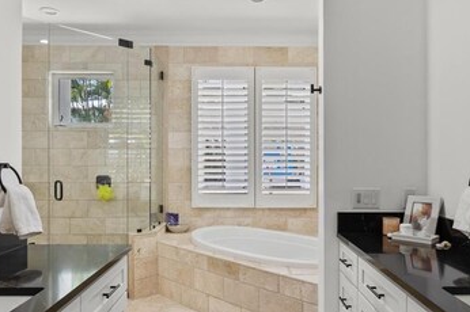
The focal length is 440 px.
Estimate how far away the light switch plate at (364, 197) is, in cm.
263.7
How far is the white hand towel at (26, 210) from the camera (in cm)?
186.2
